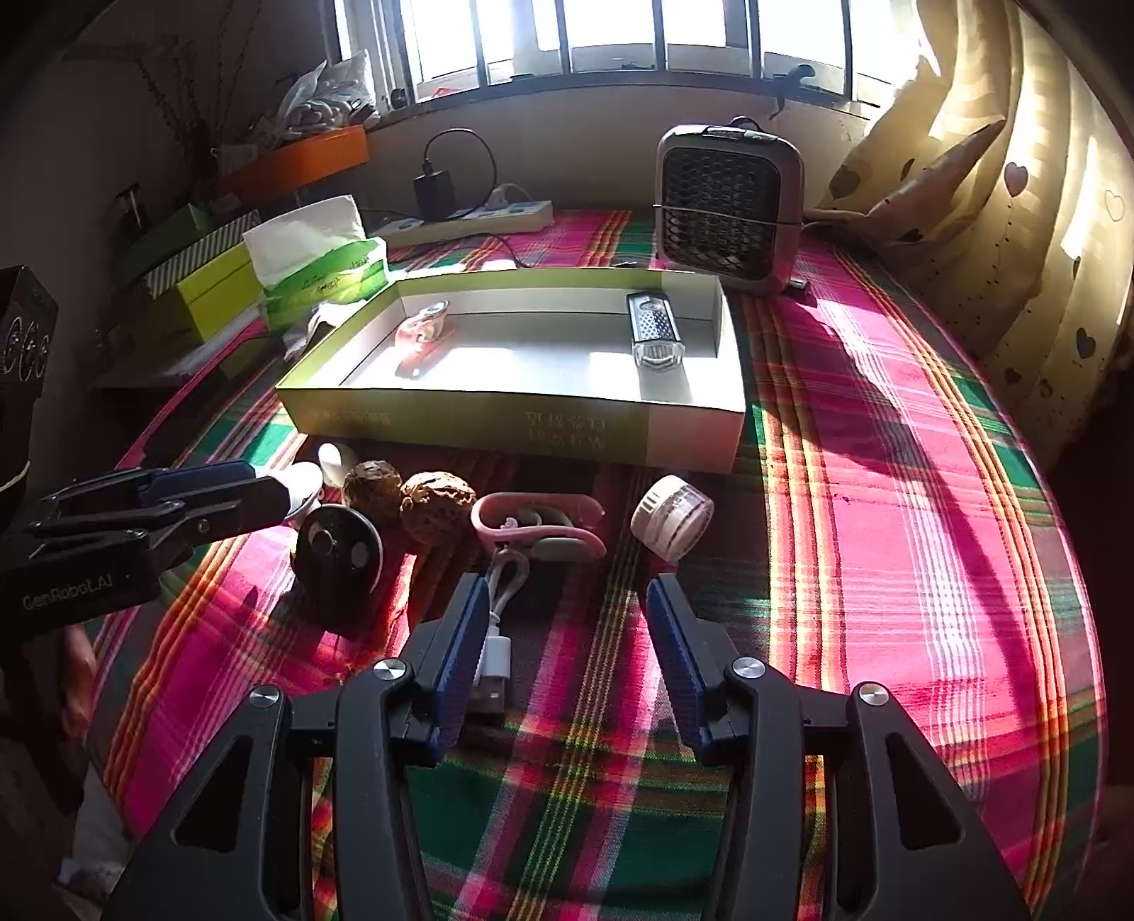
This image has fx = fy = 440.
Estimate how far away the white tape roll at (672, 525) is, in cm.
15.6
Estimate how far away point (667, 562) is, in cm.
15.8
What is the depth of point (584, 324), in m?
0.280
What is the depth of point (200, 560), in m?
0.176
